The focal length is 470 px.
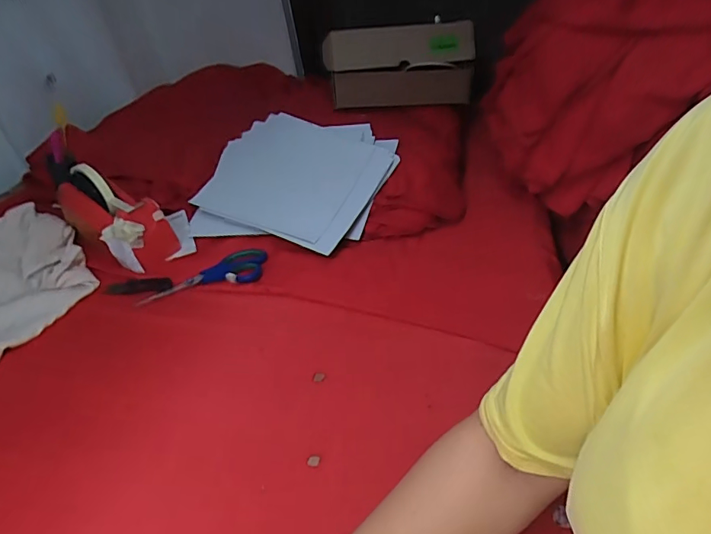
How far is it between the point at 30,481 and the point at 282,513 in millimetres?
246

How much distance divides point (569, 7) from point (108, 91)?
104.6 centimetres

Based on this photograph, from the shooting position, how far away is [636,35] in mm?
554

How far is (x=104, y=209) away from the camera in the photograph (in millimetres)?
715

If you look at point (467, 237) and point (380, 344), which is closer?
point (380, 344)

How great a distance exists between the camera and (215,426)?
0.508 meters

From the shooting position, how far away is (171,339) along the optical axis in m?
0.597

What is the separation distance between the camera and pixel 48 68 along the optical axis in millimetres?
1067

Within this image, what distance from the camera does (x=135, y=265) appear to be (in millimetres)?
694

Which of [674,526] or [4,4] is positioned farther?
[4,4]

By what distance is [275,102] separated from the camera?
1.107 metres

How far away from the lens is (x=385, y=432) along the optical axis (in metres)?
0.485

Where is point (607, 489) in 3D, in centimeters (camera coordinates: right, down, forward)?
(12.2, 10.8, 21.9)

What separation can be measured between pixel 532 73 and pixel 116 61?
0.939 meters

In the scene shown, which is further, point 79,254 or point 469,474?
point 79,254

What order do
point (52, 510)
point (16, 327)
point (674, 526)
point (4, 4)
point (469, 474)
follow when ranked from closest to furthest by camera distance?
point (674, 526)
point (469, 474)
point (52, 510)
point (16, 327)
point (4, 4)

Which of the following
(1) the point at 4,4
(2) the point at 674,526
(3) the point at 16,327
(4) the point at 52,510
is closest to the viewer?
(2) the point at 674,526

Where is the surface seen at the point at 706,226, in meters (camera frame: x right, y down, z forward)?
(0.148, -0.017, 0.188)

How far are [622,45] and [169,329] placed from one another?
0.675 m

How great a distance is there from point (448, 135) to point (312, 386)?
0.542 metres

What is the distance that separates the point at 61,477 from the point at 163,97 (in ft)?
3.120

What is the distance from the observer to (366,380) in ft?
1.749

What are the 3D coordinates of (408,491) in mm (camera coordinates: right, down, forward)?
(37, 158, 326)
